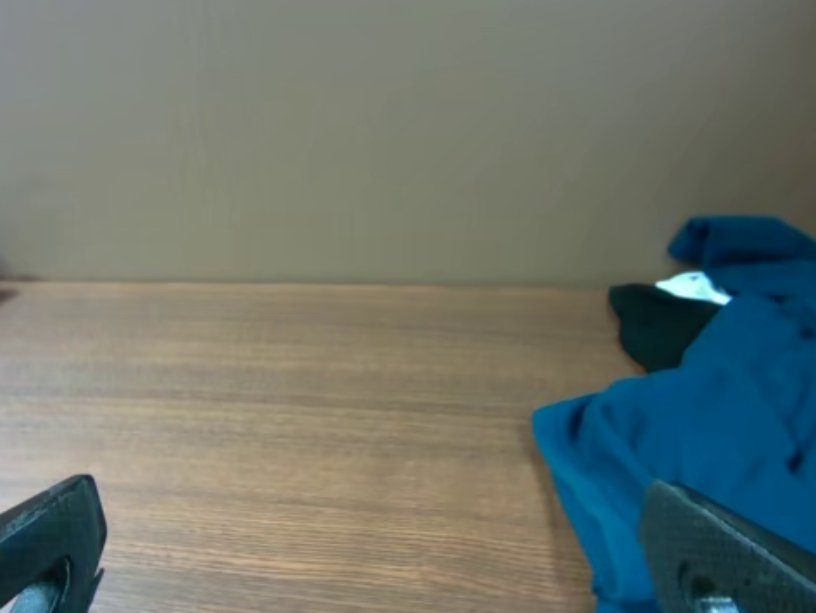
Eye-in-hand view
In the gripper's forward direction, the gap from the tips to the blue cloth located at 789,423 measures 22.4 cm.
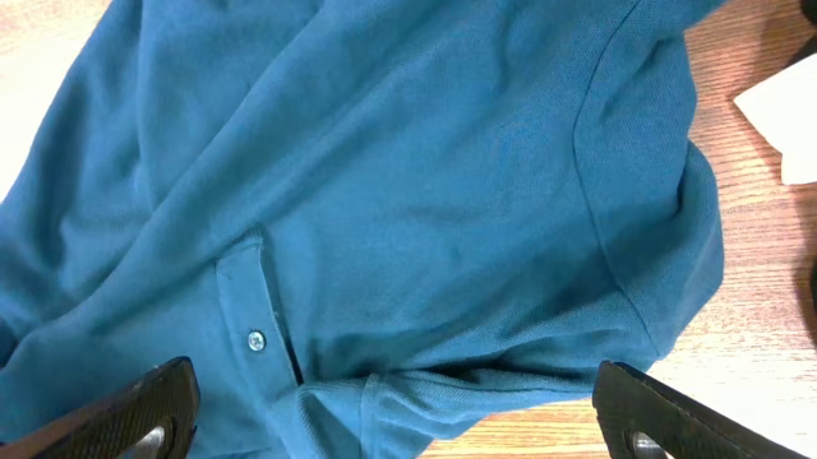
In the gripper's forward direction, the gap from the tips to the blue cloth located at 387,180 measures 14.1 cm.
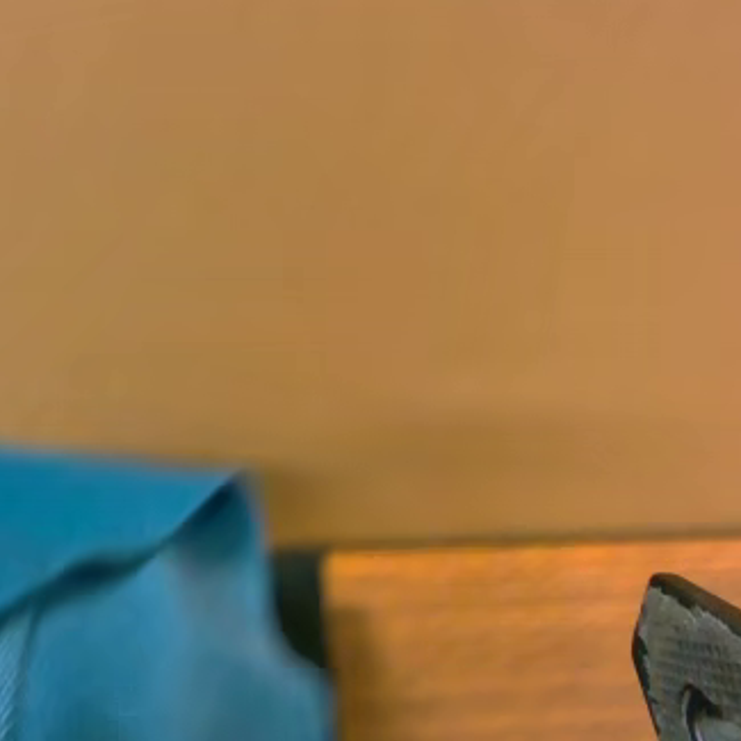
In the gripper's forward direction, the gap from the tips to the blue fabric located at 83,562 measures 11.5 cm.
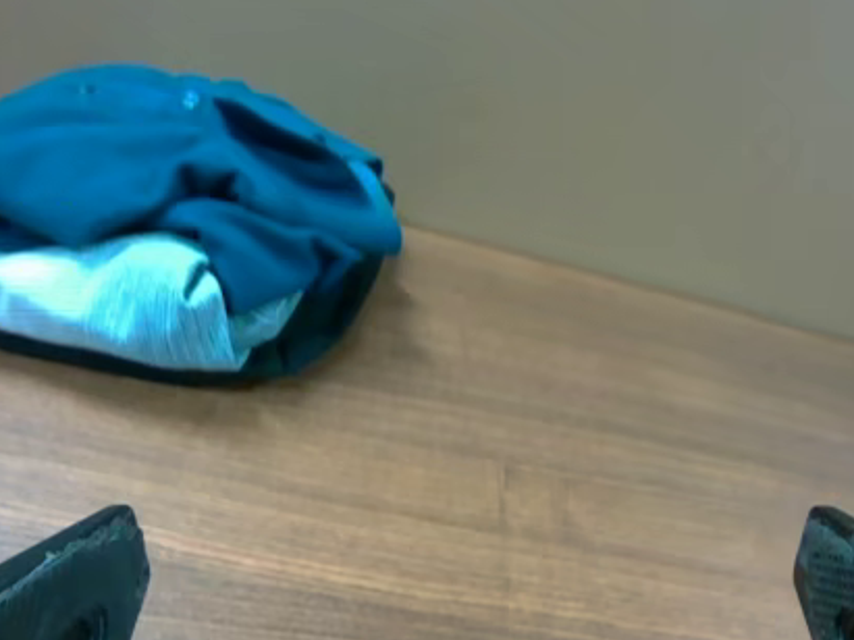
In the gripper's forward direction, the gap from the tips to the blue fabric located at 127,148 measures 28.1 cm.
